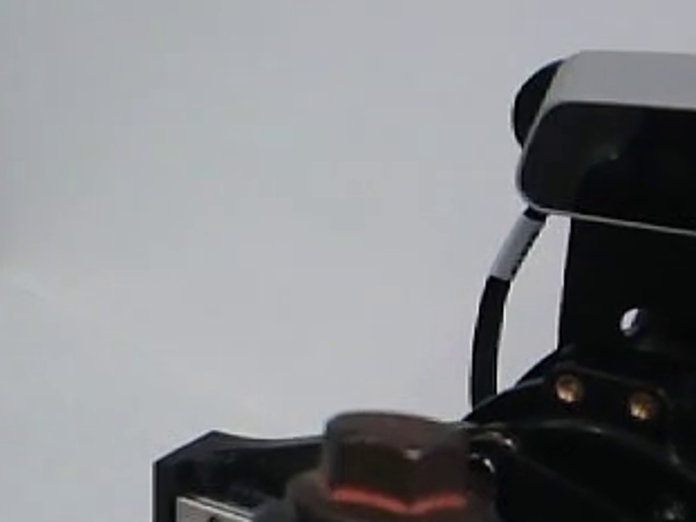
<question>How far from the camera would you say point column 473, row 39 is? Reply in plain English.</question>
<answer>From the viewpoint of this photo, point column 473, row 39 is 670 mm away.</answer>
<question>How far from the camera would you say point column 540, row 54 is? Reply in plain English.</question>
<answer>From the viewpoint of this photo, point column 540, row 54 is 661 mm away.</answer>
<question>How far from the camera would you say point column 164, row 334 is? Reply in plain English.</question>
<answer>From the viewpoint of this photo, point column 164, row 334 is 795 mm away.</answer>
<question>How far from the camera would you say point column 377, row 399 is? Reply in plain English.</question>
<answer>From the viewpoint of this photo, point column 377, row 399 is 755 mm away.</answer>
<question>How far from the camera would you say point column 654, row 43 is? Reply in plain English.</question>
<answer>From the viewpoint of this photo, point column 654, row 43 is 640 mm away.</answer>
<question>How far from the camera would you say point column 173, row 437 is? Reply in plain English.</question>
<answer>From the viewpoint of this photo, point column 173, row 437 is 715 mm away.</answer>
